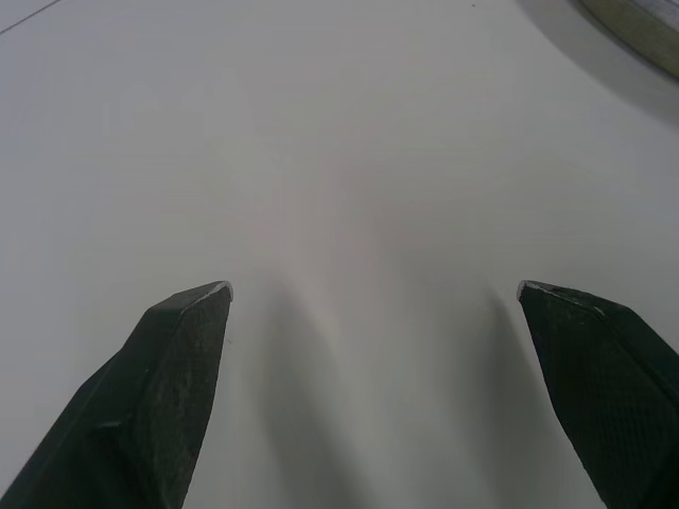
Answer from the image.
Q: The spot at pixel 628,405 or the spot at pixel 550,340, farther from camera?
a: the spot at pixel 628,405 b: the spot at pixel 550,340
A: b
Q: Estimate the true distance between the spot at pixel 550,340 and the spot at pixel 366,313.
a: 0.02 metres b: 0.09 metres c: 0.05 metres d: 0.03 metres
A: c
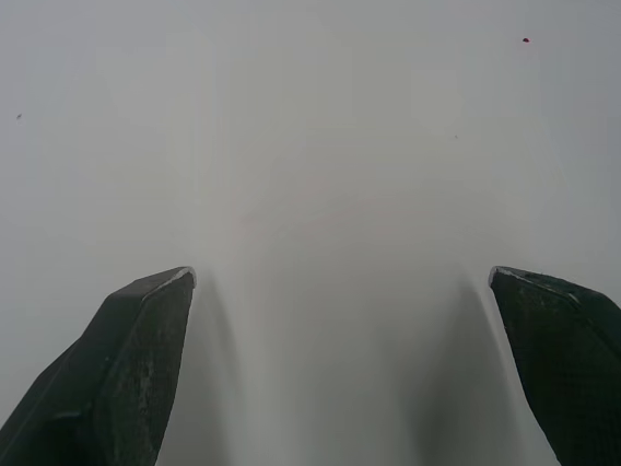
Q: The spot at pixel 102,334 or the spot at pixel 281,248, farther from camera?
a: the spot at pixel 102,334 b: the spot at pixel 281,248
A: b
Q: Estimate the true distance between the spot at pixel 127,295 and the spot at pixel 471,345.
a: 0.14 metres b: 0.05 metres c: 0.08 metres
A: c
